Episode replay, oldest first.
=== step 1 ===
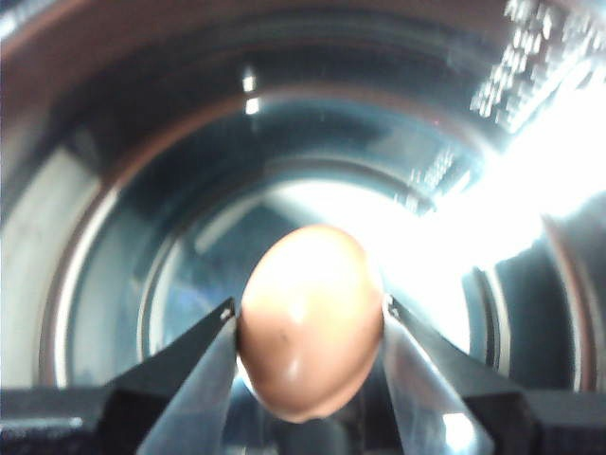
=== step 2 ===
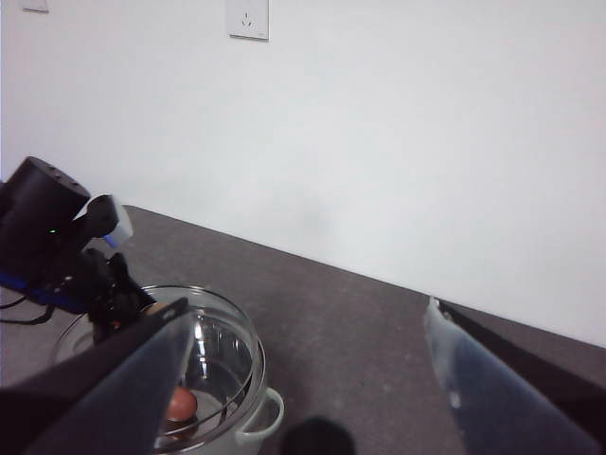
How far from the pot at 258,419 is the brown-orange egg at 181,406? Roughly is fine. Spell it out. five inches
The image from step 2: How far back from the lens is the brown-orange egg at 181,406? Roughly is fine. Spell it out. twenty-two inches
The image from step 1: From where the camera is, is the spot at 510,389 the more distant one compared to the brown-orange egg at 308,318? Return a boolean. false
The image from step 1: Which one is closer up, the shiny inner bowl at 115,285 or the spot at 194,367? the spot at 194,367
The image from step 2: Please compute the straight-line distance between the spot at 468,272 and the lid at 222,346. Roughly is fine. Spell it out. twenty inches
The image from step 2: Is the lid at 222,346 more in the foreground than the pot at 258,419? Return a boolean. false
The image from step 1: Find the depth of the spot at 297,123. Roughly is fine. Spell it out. seven inches
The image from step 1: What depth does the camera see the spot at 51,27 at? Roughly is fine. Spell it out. five inches
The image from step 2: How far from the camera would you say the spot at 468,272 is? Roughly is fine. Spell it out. thirty-three inches
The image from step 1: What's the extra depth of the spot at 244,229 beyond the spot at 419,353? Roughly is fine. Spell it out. four inches
